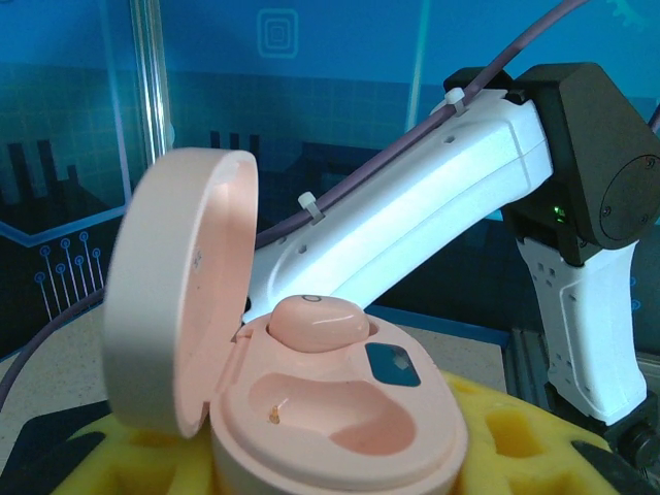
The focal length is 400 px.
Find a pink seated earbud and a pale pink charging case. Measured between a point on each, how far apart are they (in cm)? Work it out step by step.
Pink seated earbud: at (310, 324), depth ≈ 8.8 cm
Pale pink charging case: at (305, 423), depth ≈ 6.9 cm
Gap in the image plane ≈ 1.4 cm
Depth gap = 8.8 - 6.9 = 1.9 cm
Straight-line distance = sqrt(gap in the image plane^2 + depth gap^2) = sqrt(1.4^2 + 1.9^2) = 2.4 cm
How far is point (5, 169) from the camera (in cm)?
56.6
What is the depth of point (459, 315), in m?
0.75
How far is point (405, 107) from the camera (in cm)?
66.2
